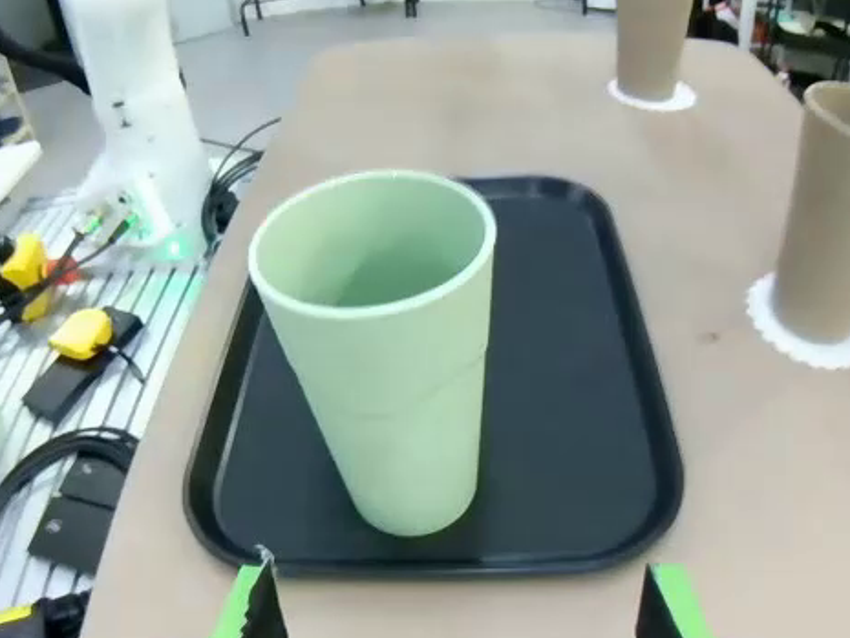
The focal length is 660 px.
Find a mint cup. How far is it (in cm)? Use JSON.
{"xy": [371, 264], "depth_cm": 27.5}
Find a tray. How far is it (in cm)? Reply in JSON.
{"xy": [578, 463], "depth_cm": 34.5}
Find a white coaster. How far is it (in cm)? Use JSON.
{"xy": [827, 355], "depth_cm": 38.5}
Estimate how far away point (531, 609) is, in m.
0.296
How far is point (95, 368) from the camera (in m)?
0.615
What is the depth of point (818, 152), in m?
0.309
